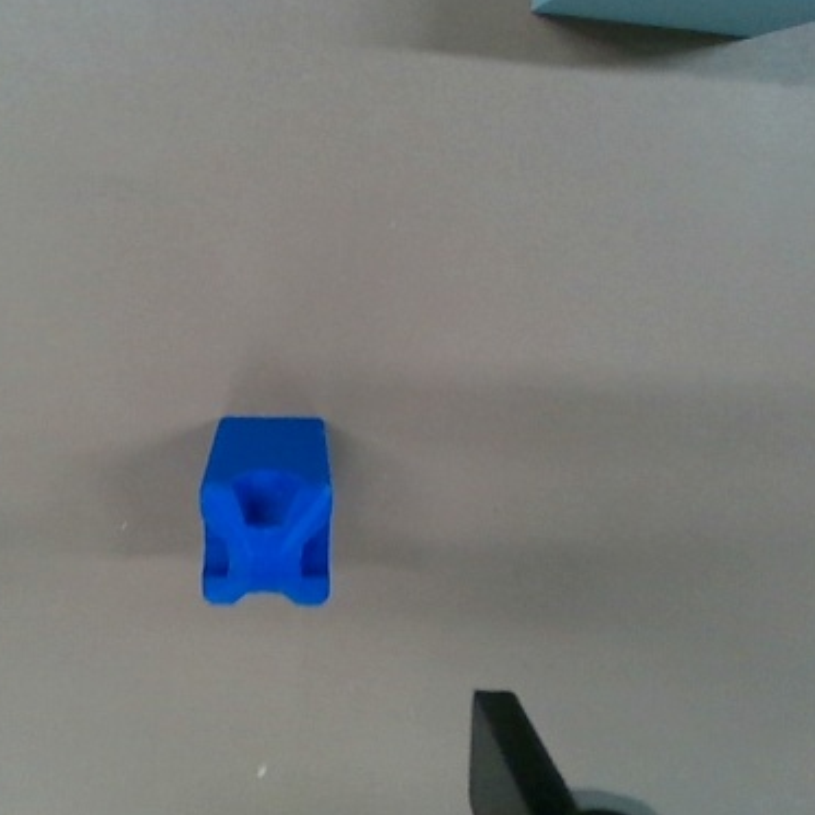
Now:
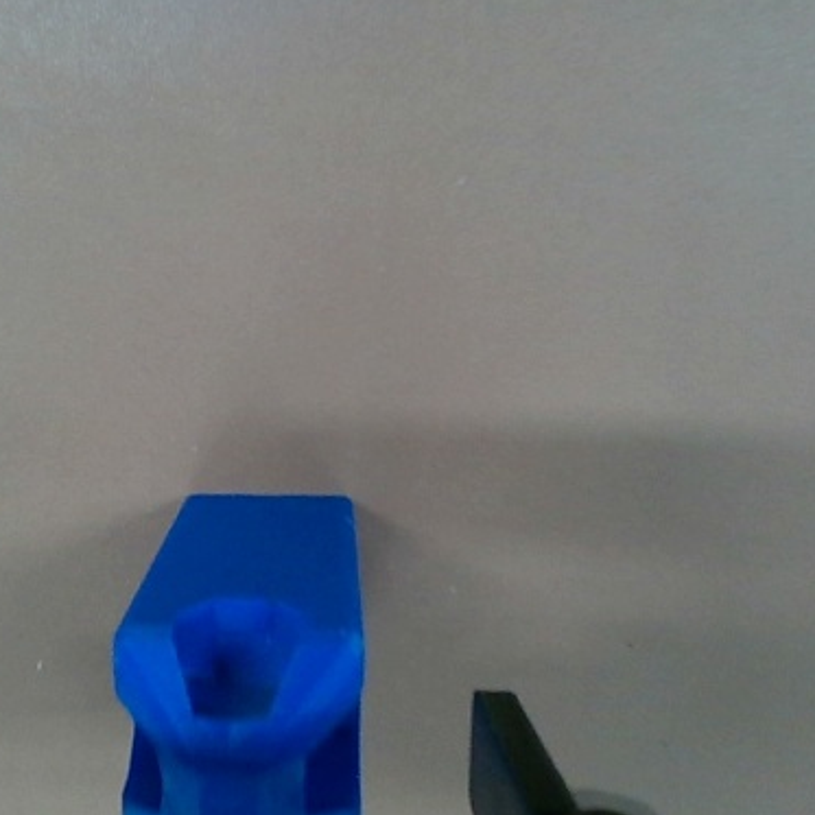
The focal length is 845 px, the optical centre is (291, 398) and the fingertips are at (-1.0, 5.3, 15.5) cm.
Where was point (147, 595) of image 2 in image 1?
[213, 468]
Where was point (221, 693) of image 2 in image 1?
[257, 517]
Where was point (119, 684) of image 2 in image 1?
[203, 510]
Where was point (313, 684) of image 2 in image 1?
[306, 510]
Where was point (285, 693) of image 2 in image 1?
[291, 515]
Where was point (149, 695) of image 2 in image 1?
[221, 516]
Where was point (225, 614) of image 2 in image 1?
[256, 479]
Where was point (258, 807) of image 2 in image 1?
[278, 571]
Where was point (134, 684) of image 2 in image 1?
[212, 510]
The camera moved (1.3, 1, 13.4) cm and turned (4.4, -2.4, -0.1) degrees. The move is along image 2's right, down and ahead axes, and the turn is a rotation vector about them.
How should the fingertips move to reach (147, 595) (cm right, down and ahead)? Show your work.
In image 1: (213, 468)
Lens distortion: small
Corrected for the turn = (213, 468) rotated by (-4.4, 2.4, 0.1) degrees = (248, 533)
Disparity in x = 248 - 147 = 101 px
Pixels from centre = 248 - 291 = -43 px
Depth = (focal length × move right - pixels from centre × move ahead) / disparity = (845 × 1.3 - (-43) × 13.4) / 101 = (1098.5 - (-576.2)) / 101 = 1674.7 / 101 = 16.6 cm
Right of the camera = (x - centre x) × depth / focal length = (147 - 291) × 16.6 / 845 = -2.8 cm
Down from the camera = (y - centre y) × depth / focal length = (595 - 398) × 16.6 / 845 = 3.9 cm
Offset = (right, down, depth) - fingertips = (-2.8, 3.9, 16.6) - (-1.0, 5.3, 15.5) = (-1.8, -1.4, 1.1) cm
Between the fingers? maybe
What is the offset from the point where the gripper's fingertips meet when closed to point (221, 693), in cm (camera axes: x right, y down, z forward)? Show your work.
In image 1: (257, 517)
Lens distortion: small
Corrected for the turn = (257, 517) rotated by (-4.4, 2.4, 0.1) degrees = (292, 584)
Disparity in y = 584 - 693 = -109 px
Pixels from centre = 584 - 398 = 186 px
Depth = (focal length × move down - pixels from centre × move ahead) / disparity = (845 × 1 - 186 × 13.4) / (-109) = (845 - 2492.4) / (-109) = -1647.4 / (-109) = 15.1 cm
Right of the camera = (x - centre x) × depth / focal length = (221 - 291) × 15.1 / 845 = -1.3 cm
Down from the camera = (y - centre y) × depth / focal length = (693 - 398) × 15.1 / 845 = 5.3 cm
Offset = (right, down, depth) - fingertips = (-1.3, 5.3, 15.1) - (-1.0, 5.3, 15.5) = (-0.3, 0.0, -0.4) cm
Between the fingers? yes
